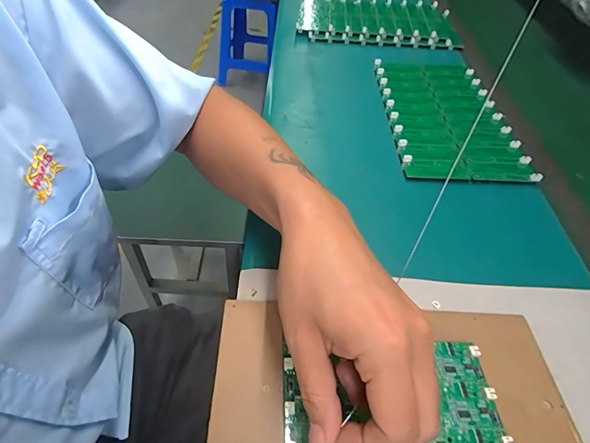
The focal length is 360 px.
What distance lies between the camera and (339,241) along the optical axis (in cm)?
21.2

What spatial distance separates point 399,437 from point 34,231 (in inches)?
10.40

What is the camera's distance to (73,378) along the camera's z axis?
30.3 cm

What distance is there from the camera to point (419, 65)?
1.864 ft

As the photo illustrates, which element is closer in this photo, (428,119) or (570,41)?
(428,119)

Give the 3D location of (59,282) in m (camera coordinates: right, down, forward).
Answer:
(-0.194, 0.050, 0.278)

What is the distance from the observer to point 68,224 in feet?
0.882

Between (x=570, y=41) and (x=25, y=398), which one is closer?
(x=25, y=398)

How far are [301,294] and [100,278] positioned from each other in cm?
24.3

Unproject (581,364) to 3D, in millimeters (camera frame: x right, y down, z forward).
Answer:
(210, 106, 289)

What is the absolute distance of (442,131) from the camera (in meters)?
0.462

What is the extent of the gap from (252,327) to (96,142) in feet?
0.691

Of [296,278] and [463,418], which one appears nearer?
[296,278]

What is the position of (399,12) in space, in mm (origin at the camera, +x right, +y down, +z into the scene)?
(187, -380, 680)

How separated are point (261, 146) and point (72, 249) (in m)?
0.178

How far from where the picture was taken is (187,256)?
1.050 meters

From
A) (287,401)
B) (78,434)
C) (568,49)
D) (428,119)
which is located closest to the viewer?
(287,401)

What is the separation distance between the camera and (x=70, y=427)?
0.292m

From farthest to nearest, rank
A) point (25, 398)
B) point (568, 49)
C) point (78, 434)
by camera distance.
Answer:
point (568, 49) > point (78, 434) > point (25, 398)

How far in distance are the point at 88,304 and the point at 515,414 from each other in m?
0.353

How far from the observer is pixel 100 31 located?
10.42 inches

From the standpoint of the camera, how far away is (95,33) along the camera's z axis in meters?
0.263

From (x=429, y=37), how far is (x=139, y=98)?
517 millimetres
